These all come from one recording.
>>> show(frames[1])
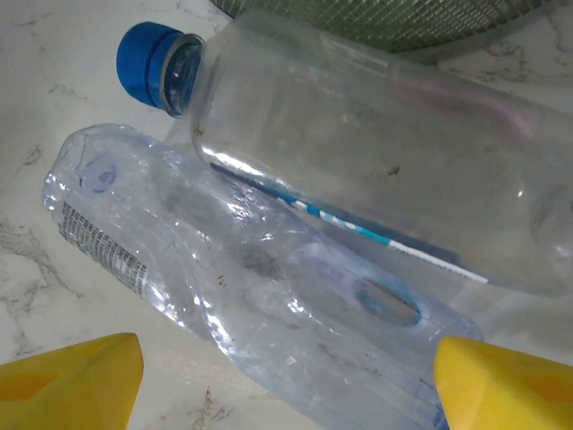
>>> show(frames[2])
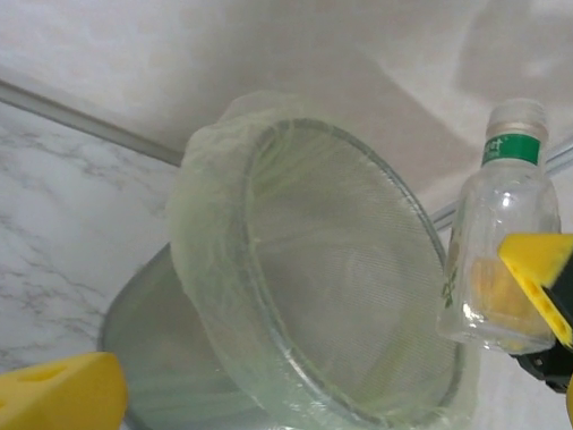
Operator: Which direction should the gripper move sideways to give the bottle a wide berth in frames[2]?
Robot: left
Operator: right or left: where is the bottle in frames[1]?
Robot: right
